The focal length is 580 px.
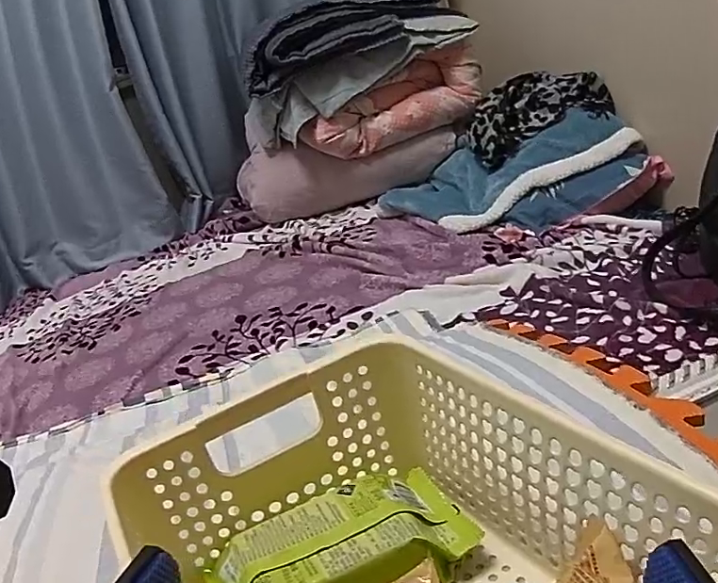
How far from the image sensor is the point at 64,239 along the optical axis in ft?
4.94

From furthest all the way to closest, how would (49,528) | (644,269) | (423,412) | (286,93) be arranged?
(286,93) > (644,269) > (49,528) > (423,412)

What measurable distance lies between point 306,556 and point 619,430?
0.752ft

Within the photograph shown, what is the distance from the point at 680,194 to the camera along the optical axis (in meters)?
1.05

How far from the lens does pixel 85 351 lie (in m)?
1.00

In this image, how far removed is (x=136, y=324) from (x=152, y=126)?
2.183 feet

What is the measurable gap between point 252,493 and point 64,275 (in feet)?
4.66

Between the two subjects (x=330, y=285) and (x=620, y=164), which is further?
(x=620, y=164)

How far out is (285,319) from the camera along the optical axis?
0.93 m

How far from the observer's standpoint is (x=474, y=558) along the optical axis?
0.29 m

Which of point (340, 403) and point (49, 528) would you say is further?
point (49, 528)

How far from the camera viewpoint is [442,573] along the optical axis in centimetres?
27.5

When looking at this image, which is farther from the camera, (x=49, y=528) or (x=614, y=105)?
(x=614, y=105)

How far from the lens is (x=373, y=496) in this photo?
30.3cm

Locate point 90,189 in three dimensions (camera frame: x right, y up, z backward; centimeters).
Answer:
(-73.7, 30.0, -146.9)

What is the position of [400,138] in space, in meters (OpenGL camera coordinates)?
(0.095, 0.368, -1.362)

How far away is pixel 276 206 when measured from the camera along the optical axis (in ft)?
4.66

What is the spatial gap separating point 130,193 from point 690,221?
1.34m

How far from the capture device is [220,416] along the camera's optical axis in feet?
1.00

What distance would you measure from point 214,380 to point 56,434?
0.812ft

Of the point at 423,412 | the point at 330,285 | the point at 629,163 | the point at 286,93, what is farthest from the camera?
the point at 286,93

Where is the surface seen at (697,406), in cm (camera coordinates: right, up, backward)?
(24.8, -7.8, -36.8)

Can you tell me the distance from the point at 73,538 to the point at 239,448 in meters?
0.16
